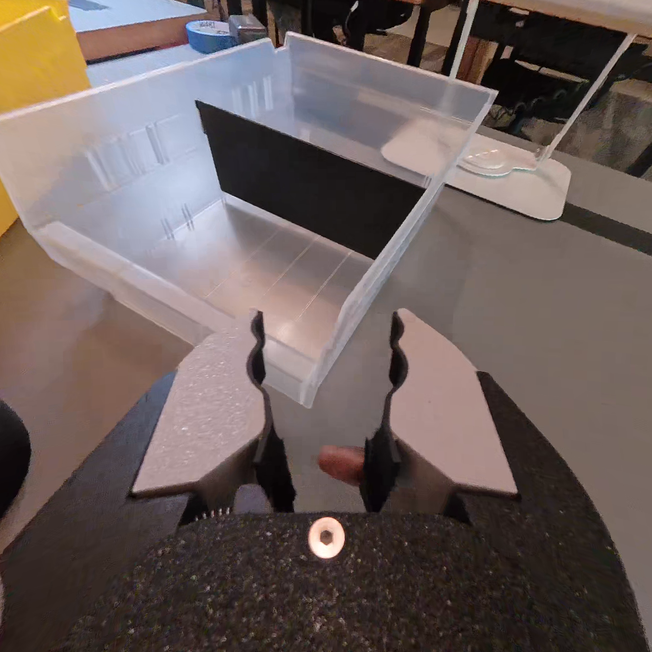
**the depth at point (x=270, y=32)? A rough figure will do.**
Point (x=270, y=32) sits about 233 cm away.

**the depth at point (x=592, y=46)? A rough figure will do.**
Point (x=592, y=46) sits about 113 cm away.

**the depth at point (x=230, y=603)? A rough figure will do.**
Point (x=230, y=603) sits about 4 cm away.

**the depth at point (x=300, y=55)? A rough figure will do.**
Point (x=300, y=55) sits about 30 cm away.

